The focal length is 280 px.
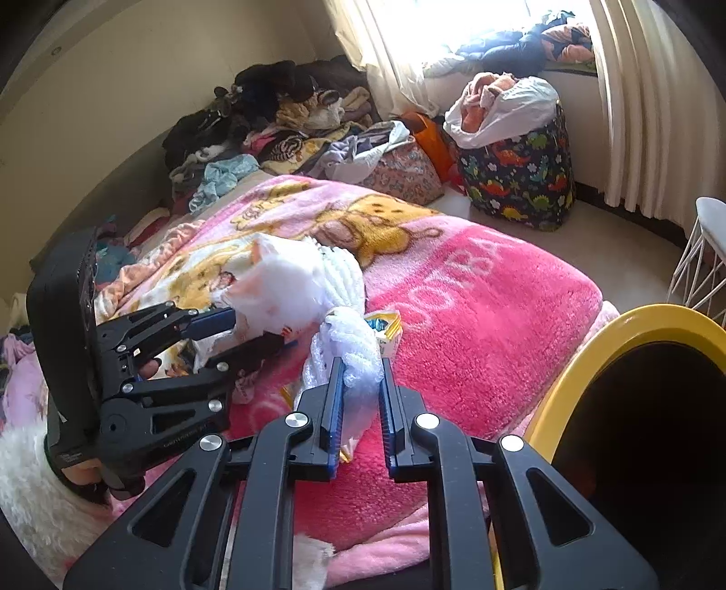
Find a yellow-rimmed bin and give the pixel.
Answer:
[635,345]

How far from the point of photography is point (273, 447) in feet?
0.212

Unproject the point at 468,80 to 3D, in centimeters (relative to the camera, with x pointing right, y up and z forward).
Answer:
(57.9, 117.6, 107.3)

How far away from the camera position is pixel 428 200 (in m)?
1.382

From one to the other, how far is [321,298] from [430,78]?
5.729 feet

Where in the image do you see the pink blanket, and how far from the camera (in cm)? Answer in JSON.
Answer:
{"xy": [476, 317], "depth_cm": 21.2}

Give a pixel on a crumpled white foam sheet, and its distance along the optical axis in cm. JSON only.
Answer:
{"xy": [354, 345], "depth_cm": 12.3}

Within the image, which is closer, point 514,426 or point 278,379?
point 514,426

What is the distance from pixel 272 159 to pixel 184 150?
61.8 centimetres

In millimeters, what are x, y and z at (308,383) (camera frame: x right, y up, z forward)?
(-28, -45, 143)

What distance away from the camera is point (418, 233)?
0.310 meters

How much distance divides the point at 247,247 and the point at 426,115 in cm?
145.9

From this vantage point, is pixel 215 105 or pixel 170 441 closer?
pixel 170 441

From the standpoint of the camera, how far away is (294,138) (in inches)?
56.91

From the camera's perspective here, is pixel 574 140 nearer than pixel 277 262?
No

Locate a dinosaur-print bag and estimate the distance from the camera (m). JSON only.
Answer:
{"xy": [522, 181], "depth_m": 0.851}

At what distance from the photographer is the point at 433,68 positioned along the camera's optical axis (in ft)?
3.820

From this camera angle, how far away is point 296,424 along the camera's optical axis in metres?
0.075

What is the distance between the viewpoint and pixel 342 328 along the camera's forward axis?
0.137 metres

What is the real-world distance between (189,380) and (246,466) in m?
0.090

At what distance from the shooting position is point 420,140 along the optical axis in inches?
51.28
